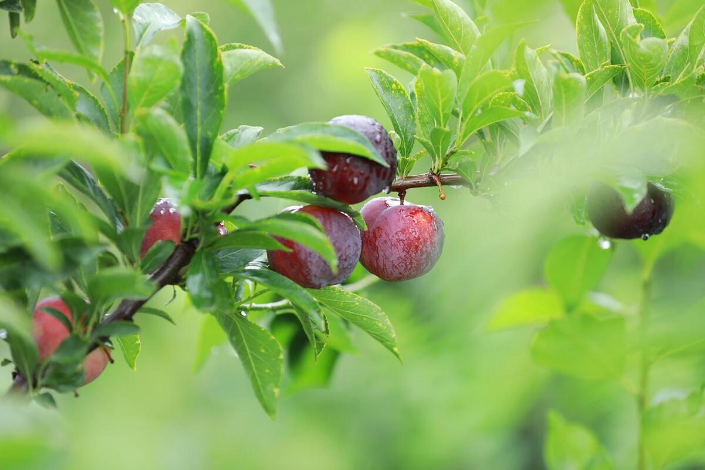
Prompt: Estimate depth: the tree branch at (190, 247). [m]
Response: 0.478 m

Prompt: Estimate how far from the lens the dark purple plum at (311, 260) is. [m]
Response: 0.511 m

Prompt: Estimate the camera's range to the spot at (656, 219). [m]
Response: 0.606 m

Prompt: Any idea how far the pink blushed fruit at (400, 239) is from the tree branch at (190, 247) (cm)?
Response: 12.9 cm

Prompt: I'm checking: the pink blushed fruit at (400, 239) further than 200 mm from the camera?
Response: yes

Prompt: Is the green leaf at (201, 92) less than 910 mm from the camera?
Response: yes

